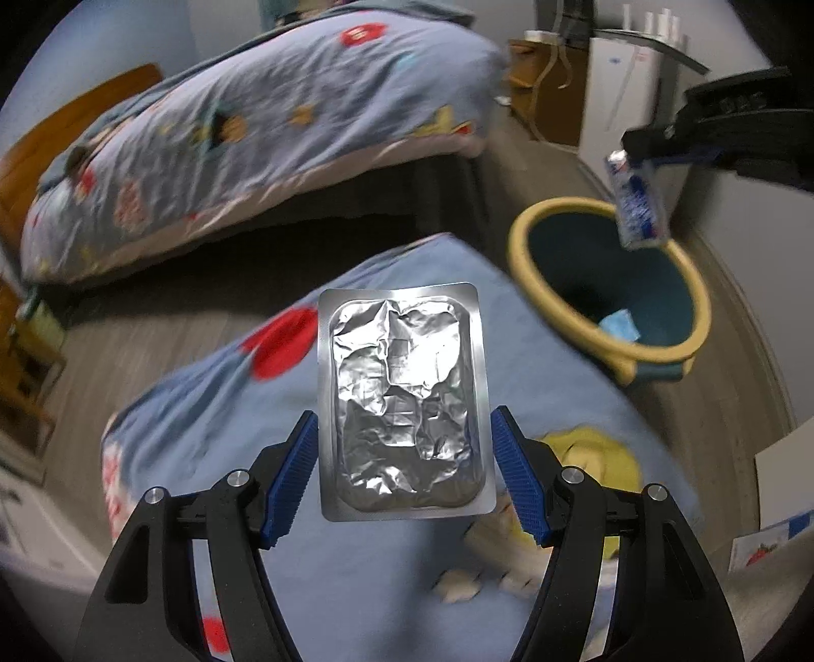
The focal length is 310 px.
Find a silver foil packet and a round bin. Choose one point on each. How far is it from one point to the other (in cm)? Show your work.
Silver foil packet: pixel (405, 433), depth ≈ 10.5 cm
Round bin: pixel (569, 263), depth ≈ 42.3 cm
Gap across the image ≈ 28.7 cm
Depth gap = 42.3 - 10.5 = 31.8 cm
Distance = √(gap across the image² + depth gap²) = √(28.7² + 31.8²) = 42.8 cm
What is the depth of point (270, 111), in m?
0.387
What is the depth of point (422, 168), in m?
0.455
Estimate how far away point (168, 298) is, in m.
0.729
